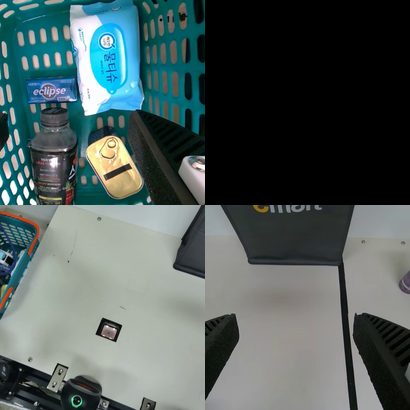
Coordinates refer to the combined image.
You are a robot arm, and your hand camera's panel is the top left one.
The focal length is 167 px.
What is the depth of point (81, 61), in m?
0.214
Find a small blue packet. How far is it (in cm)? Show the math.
Location: (52, 90)
Endpoints: (26, 91), (76, 89)
Size in the image = sqrt((76 - 26)^2 + (91 - 89)^2) = 50 px
Physical size: about 7.5 cm
Distance from the camera = focal length * physical size / size in the image = 167 * 7.5 / 50 = 25.1 cm
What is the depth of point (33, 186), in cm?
29.0
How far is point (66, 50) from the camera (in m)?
0.255
